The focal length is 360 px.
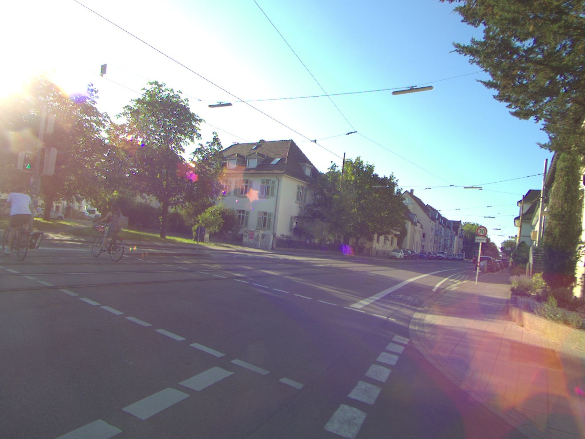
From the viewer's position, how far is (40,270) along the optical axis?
316 inches

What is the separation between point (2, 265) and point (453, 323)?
1045 centimetres

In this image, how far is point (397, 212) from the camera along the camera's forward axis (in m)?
46.4

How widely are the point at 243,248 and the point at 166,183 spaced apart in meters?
9.05

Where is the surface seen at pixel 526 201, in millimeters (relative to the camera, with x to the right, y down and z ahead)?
(41724, -3032, 65807)

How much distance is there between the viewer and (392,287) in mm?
13932

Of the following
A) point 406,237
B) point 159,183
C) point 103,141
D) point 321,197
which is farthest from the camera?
point 406,237

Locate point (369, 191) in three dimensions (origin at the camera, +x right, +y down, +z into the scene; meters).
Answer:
(9.94, -3.46, 47.43)

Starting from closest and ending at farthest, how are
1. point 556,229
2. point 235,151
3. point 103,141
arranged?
point 556,229 < point 103,141 < point 235,151

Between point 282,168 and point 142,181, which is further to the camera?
point 282,168

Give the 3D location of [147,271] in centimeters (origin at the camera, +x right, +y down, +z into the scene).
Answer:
(-404, 139, 990)

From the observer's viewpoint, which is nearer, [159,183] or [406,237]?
[159,183]

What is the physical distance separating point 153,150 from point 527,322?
2626cm

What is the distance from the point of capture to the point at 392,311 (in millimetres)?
8716

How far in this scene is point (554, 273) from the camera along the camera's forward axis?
12.1 meters

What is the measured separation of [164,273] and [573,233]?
12.8 metres

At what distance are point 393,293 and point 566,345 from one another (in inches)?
243

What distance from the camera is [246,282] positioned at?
10002 mm

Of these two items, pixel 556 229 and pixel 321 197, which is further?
pixel 321 197

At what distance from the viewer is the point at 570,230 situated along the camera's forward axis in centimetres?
1185

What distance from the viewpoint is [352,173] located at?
48148 mm

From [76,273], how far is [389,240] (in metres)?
48.8

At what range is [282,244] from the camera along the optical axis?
34289 millimetres
